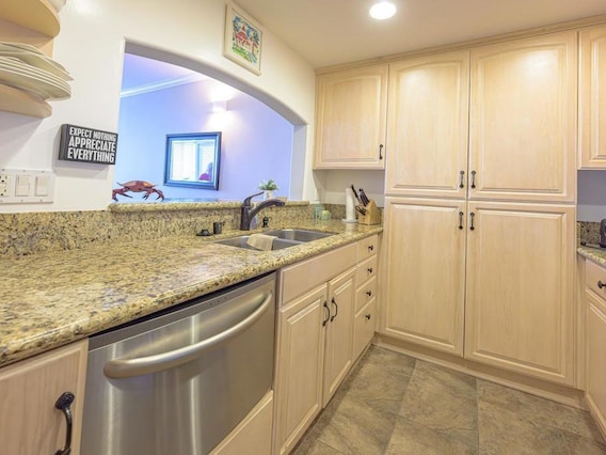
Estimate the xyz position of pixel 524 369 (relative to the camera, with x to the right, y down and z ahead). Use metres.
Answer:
(1.37, 0.88, 1.81)

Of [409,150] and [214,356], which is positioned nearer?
[214,356]

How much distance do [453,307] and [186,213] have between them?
1.81m

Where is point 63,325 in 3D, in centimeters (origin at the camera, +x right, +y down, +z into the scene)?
(-40, 16, 51)

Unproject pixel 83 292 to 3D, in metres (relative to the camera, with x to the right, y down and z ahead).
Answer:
(-0.48, 0.14, 0.67)

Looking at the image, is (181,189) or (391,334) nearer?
(391,334)

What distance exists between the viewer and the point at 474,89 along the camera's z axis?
1.95 meters

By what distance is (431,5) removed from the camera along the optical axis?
1.63 m

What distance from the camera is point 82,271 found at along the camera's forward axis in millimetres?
816

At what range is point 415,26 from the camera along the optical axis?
183cm

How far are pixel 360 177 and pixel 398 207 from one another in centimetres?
60

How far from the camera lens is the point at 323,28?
191cm

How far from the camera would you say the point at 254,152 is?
311cm

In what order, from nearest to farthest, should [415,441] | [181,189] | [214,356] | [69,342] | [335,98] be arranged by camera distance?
[69,342]
[214,356]
[415,441]
[335,98]
[181,189]

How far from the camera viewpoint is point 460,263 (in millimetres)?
1995

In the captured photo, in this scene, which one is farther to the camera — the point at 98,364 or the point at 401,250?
the point at 401,250

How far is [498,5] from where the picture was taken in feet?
5.27

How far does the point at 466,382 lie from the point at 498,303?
553 millimetres

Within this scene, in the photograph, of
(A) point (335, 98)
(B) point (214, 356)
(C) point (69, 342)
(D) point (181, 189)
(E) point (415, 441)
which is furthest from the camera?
(D) point (181, 189)

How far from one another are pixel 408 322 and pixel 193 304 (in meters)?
1.82

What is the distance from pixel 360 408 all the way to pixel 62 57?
80.1 inches

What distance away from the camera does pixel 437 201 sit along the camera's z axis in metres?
2.07

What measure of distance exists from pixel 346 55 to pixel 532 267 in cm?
196
